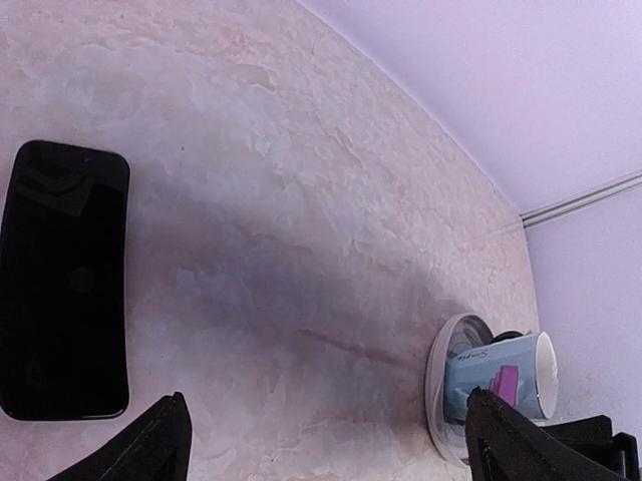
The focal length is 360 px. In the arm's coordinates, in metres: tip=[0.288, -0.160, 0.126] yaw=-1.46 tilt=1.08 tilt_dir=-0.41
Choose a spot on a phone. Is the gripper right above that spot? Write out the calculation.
Phone: at (63, 361)
Going straight down, the gripper lands at: (178, 397)
Offset right in the image ≈ -0.067 m
Offset up in the image ≈ 0.011 m
Image right, in the arm's axes = (cos(yaw), sin(yaw)) = (cos(-1.46), sin(-1.46)) = (0.111, -0.994)
Image up, in the arm's axes = (-sin(yaw), cos(yaw)) = (0.994, 0.111)
Move = offset right * image right + offset up * image up = -0.067 * (0.111, -0.994) + 0.011 * (0.994, 0.111) = (0.003, 0.068) m
Target = tip + move = (0.288, -0.160) + (0.003, 0.068) = (0.291, -0.092) m
Length of the move = sqrt(0.003^2 + 0.068^2) = 0.068 m
Lined up (within 0.02 m)? 0.068 >= 0.02, so no
